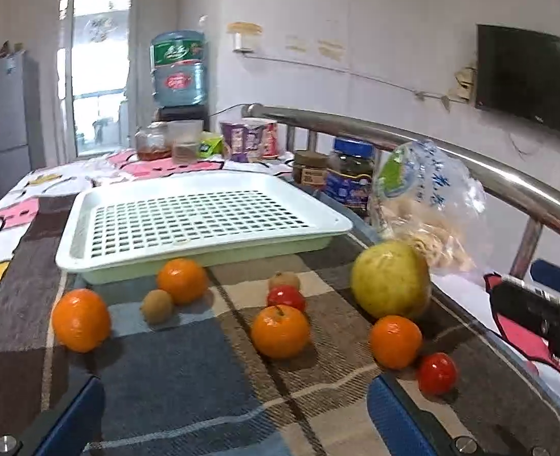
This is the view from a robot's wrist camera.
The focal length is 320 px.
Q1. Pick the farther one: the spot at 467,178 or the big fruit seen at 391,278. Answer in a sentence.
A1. I think the spot at 467,178.

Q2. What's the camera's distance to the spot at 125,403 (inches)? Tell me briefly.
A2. Close to 6 in.

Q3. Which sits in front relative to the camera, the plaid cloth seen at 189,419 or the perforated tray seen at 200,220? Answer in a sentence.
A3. The plaid cloth is nearer the lens.

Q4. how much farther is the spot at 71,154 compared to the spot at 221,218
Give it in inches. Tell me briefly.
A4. Around 84 in, I think.

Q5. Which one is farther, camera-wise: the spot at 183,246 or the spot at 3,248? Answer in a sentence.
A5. The spot at 3,248 is the farther one.

